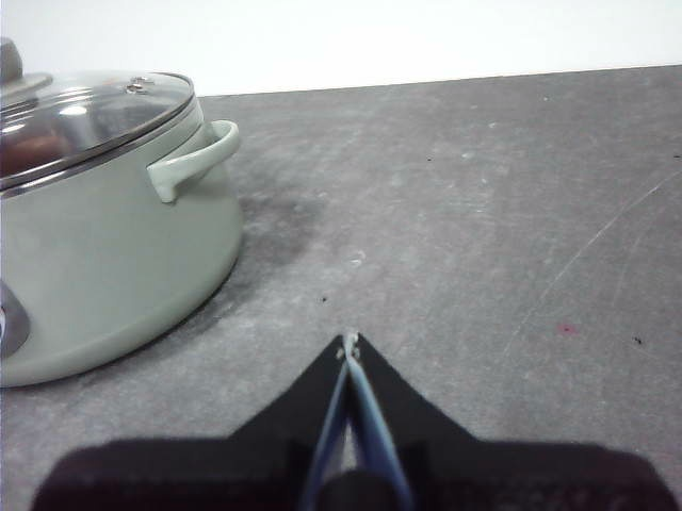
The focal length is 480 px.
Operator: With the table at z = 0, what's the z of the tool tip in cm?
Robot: about 12.0 centimetres
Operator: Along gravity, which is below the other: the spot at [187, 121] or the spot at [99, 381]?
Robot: the spot at [99, 381]
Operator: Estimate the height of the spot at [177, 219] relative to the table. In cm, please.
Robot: about 8.4 centimetres
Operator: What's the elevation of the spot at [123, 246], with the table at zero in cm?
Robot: about 8.6 centimetres
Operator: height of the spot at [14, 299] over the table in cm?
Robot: about 8.2 centimetres
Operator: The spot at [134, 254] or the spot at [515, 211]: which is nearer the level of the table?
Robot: the spot at [515, 211]
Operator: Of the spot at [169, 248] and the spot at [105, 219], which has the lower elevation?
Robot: the spot at [169, 248]
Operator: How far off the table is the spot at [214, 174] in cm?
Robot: about 9.3 centimetres
